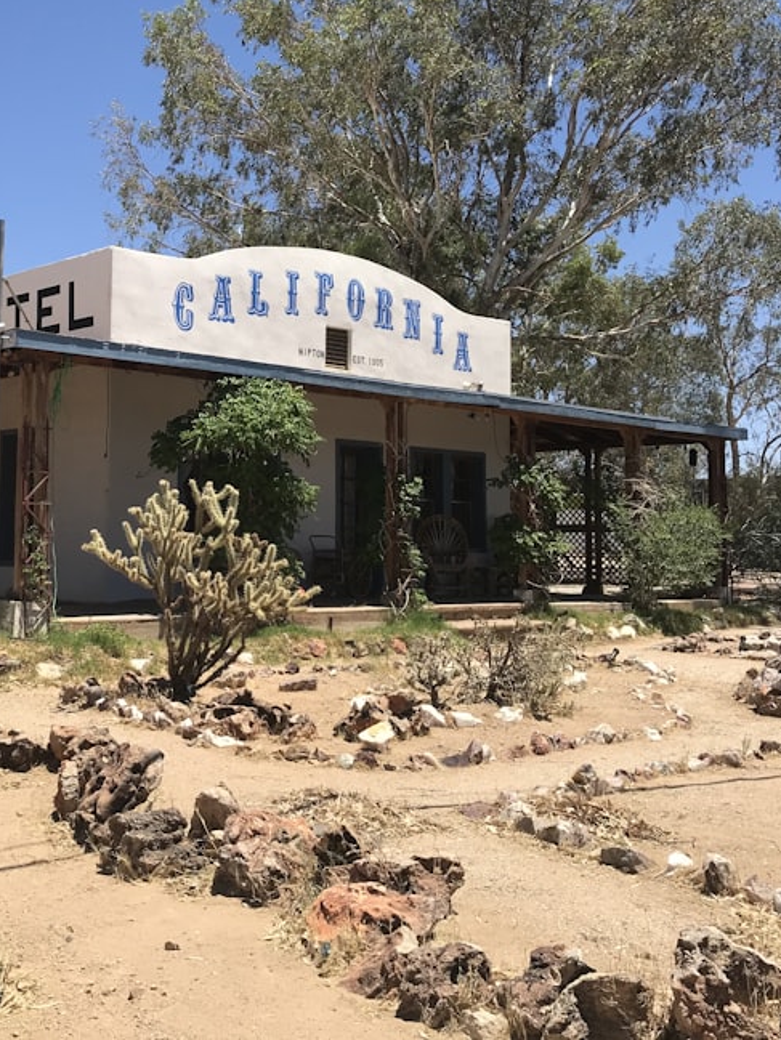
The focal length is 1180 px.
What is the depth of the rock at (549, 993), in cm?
348.6
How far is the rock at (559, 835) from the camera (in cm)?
532.8
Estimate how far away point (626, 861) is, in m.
5.051
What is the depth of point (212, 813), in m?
5.242
